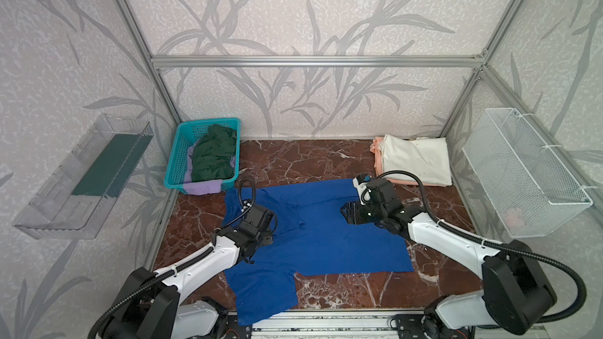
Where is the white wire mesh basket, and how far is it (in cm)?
(526, 197), 78.9 cm
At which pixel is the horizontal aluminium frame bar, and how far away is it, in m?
(455, 61), 0.966 m
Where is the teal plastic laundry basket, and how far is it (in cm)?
(186, 132), 117.7 cm
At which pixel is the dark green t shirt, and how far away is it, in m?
(213, 154), 1.087 m
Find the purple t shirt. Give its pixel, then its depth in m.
(199, 188), 0.945 m
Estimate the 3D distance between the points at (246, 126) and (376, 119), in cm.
59.7
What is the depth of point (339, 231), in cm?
95.2
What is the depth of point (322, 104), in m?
1.144
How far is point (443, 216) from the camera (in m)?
0.993
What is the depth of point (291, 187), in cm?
107.0
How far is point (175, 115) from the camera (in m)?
1.139
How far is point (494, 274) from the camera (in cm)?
42.9
